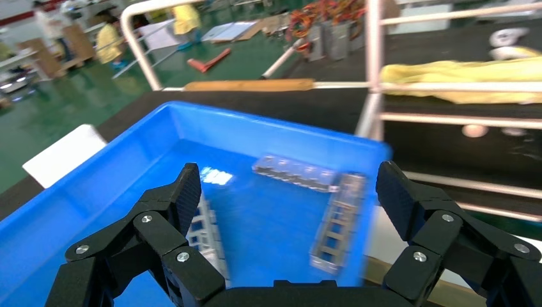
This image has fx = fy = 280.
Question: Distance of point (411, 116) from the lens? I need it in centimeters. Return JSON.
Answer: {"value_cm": 89.9}

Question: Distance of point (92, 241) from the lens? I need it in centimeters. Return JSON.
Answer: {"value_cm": 9.7}

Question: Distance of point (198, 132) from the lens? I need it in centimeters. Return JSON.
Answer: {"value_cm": 47.5}

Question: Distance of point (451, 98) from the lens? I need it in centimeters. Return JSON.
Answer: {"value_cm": 83.4}

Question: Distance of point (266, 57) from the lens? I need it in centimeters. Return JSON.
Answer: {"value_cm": 399.3}

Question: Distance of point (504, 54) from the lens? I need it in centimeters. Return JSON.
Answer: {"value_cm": 93.9}

